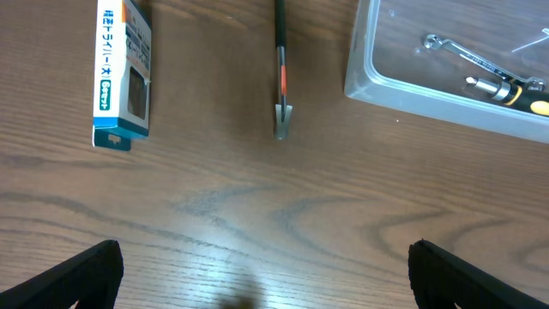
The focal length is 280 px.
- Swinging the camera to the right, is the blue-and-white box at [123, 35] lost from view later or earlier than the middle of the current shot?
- earlier
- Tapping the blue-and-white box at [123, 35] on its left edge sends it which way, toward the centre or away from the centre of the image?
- toward the centre
